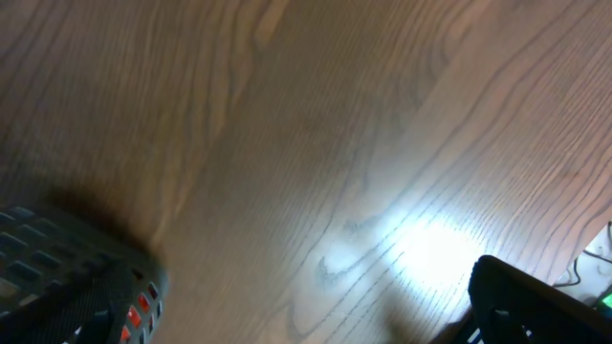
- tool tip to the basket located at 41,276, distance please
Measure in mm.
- 332 mm
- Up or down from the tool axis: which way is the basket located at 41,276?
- down
